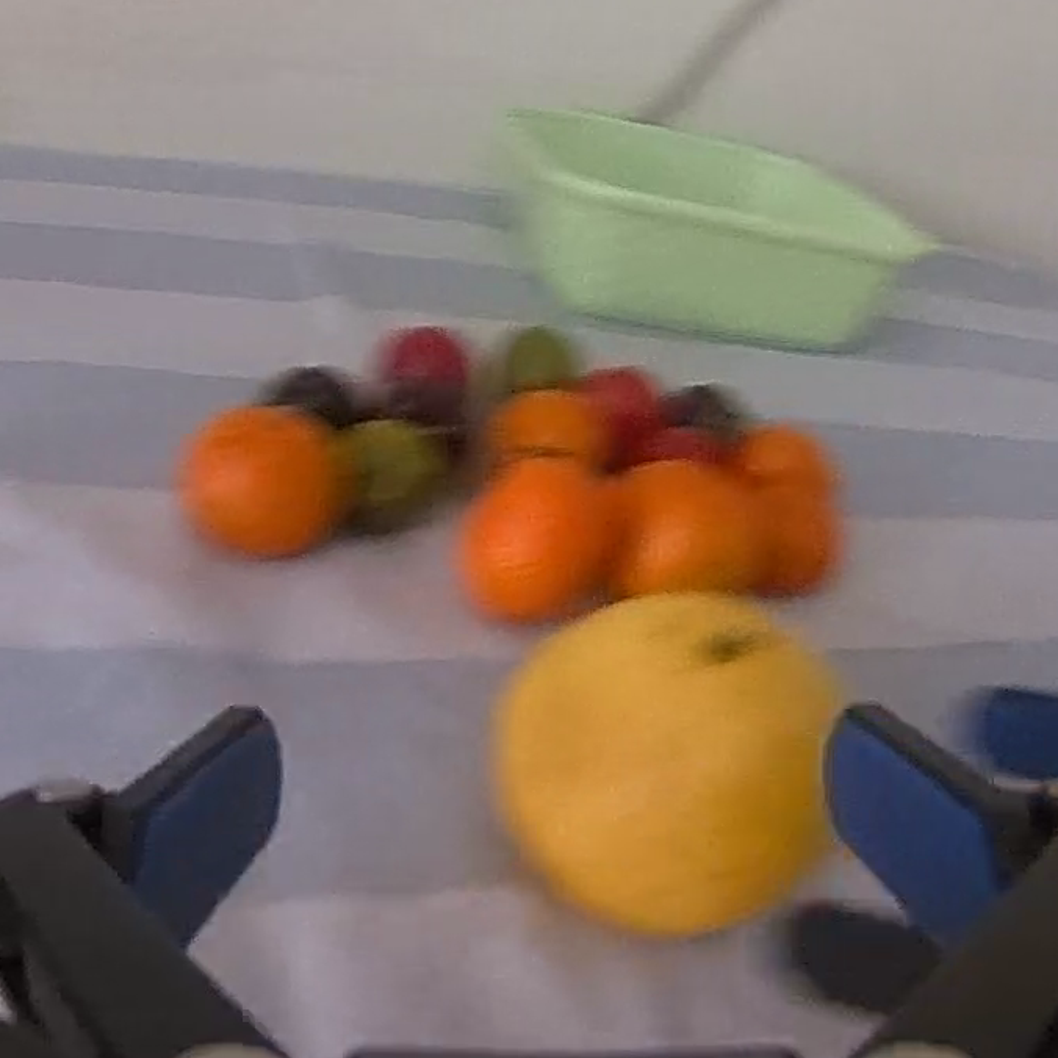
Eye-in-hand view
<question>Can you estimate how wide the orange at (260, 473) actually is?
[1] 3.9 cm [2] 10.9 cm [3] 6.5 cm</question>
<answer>[1]</answer>
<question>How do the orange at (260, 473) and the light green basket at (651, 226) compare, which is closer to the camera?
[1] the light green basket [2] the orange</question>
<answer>[2]</answer>
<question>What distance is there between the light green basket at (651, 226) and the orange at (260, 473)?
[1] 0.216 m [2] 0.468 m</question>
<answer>[1]</answer>
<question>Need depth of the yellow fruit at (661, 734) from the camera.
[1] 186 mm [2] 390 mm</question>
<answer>[1]</answer>
